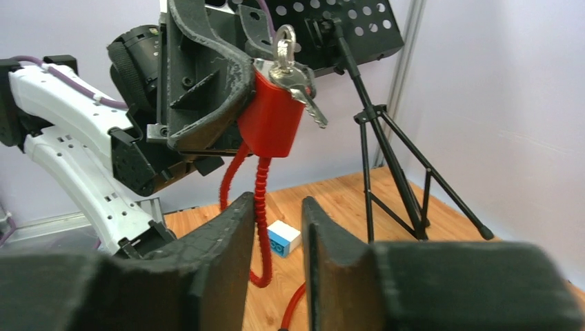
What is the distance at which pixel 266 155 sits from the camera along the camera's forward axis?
0.119 m

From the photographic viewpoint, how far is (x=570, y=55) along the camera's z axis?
0.564 metres

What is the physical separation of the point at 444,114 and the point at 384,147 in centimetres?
31.1

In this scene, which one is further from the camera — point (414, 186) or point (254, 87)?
point (414, 186)

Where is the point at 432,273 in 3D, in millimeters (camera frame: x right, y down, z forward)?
(16, 12, 32)

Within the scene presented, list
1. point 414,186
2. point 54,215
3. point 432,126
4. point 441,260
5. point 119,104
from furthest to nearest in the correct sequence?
point 414,186 > point 432,126 > point 54,215 > point 119,104 > point 441,260

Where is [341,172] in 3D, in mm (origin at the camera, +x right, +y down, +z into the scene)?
(170, 29, 975)

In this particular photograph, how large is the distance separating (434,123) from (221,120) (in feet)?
2.767

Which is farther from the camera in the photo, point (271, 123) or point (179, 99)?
point (179, 99)

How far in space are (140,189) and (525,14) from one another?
0.797 meters

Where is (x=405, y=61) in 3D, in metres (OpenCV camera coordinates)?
(0.349, -0.306, 0.881)

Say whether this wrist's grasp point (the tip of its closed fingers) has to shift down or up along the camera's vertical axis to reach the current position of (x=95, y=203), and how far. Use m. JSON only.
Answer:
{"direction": "down", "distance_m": 0.035}

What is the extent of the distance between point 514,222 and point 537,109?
26.2cm

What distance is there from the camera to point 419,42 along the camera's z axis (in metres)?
0.847

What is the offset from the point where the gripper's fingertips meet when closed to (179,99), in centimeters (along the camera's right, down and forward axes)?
(-5.4, -5.3, 1.2)

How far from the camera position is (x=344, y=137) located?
91.8cm

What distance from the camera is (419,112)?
882mm

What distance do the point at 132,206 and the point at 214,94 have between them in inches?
13.52

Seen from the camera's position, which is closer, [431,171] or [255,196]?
[255,196]

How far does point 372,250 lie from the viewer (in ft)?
0.114

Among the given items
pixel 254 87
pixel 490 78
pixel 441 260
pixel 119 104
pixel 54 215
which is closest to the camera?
pixel 441 260

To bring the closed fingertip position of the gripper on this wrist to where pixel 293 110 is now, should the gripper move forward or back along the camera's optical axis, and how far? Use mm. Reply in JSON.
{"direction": "back", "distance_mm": 37}

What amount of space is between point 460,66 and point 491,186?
312 mm

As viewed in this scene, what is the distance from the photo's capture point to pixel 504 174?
2.278ft

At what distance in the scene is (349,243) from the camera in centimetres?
8.3

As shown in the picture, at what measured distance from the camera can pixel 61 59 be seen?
38.7 cm

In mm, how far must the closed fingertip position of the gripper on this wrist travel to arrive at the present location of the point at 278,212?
590
